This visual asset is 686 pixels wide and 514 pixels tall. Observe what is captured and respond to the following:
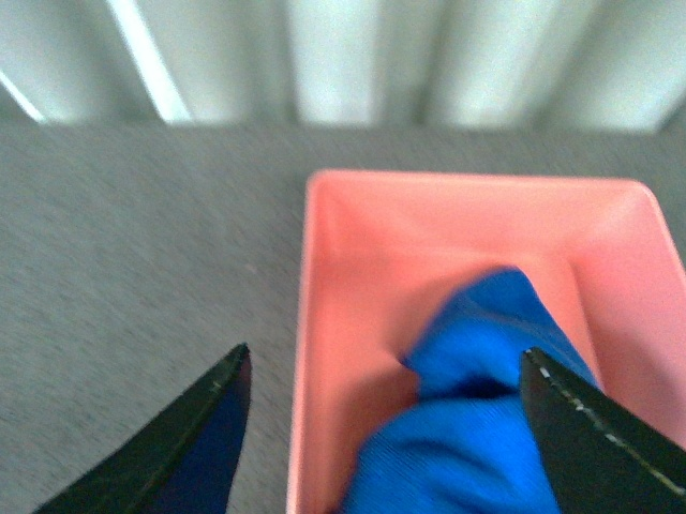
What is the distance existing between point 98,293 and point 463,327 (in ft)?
1.020

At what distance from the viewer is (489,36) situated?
0.363 m

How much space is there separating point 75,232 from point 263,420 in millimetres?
258

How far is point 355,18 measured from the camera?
13.78 inches

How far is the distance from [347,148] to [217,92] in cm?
14.6

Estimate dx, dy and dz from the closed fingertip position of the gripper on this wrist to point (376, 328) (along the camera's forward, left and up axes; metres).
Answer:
(0.259, -0.020, -0.033)

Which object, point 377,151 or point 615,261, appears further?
point 377,151

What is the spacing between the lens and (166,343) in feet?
1.163

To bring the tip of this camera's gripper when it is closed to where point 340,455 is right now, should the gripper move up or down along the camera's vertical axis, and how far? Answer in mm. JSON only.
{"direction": "down", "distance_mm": 119}

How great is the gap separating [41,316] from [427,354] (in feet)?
1.068

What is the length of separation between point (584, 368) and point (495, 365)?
2.49 inches

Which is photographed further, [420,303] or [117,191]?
[117,191]

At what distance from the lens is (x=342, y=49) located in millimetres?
379

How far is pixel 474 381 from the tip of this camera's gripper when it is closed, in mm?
207

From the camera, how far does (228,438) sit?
3.35 inches

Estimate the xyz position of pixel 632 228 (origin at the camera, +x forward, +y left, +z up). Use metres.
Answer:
(0.314, -0.215, 0.025)

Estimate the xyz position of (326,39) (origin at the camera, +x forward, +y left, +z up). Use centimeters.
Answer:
(37.4, 1.5, 19.7)

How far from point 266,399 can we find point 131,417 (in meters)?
0.104

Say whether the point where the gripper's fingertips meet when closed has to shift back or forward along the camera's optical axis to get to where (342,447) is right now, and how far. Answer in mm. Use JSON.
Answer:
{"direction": "forward", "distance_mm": 214}

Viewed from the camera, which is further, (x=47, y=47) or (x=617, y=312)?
(x=47, y=47)

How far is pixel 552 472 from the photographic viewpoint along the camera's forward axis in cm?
8.7

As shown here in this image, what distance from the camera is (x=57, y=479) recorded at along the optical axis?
0.999ft

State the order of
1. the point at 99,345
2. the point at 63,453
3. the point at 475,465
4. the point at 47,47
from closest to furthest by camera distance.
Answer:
the point at 475,465 < the point at 63,453 < the point at 99,345 < the point at 47,47

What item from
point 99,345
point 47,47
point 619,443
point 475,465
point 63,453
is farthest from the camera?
point 47,47

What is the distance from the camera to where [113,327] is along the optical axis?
1.182ft

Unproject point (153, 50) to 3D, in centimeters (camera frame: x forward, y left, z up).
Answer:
(38.5, 17.2, 19.3)

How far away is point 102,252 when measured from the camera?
0.396 metres
